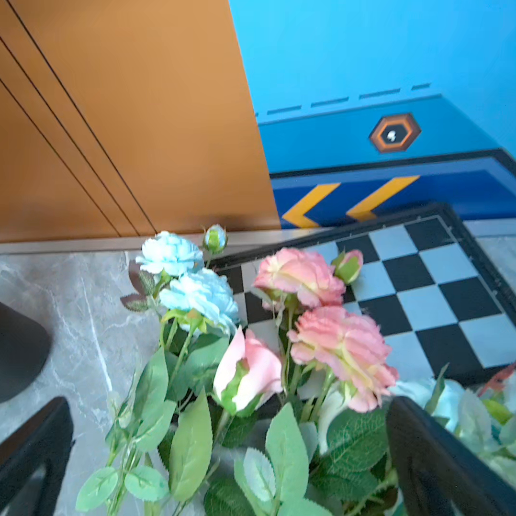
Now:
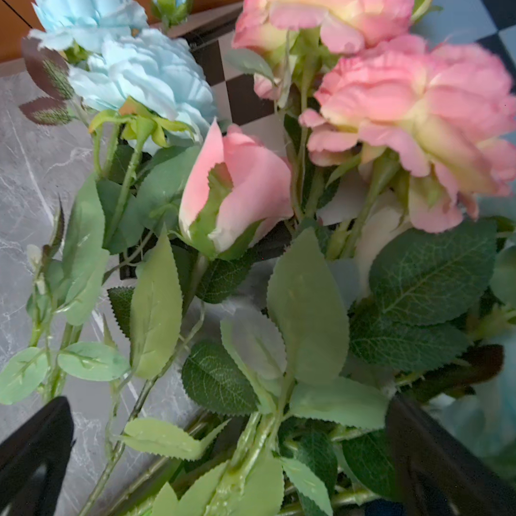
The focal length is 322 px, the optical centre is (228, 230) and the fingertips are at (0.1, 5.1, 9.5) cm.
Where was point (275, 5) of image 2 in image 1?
[276, 274]
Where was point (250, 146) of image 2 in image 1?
[259, 347]
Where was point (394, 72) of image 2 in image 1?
[328, 328]
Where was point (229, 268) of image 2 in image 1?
[240, 423]
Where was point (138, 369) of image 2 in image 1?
[175, 493]
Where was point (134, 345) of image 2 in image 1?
[173, 474]
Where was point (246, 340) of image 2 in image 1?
[251, 472]
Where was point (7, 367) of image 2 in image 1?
[89, 481]
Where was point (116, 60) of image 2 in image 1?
[190, 289]
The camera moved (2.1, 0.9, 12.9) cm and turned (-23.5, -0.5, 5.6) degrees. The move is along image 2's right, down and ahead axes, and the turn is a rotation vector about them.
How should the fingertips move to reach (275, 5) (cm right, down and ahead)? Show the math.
In image 1: (276, 274)
Lens distortion: small, but non-square pixels can throw off triangulation
Estimated depth ≈ 14.1 cm
Right of the camera ≈ 2.1 cm
Down from the camera ≈ -9.2 cm
Offset = (right, down, depth) − fingertips = (2.1, -9.2, 14.1) − (0.1, 5.1, 9.5) = (2.0, -14.3, 4.6) cm
Between the fingers? no
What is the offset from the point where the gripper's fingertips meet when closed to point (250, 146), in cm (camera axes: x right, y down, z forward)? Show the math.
In image 1: (259, 347)
Lens distortion: small, but non-square pixels can throw off triangulation
Estimated depth ≈ 14.3 cm
Right of the camera ≈ 1.0 cm
Down from the camera ≈ -3.5 cm
Offset = (right, down, depth) − fingertips = (1.0, -3.5, 14.3) − (0.1, 5.1, 9.5) = (0.9, -8.6, 4.8) cm
Between the fingers? no
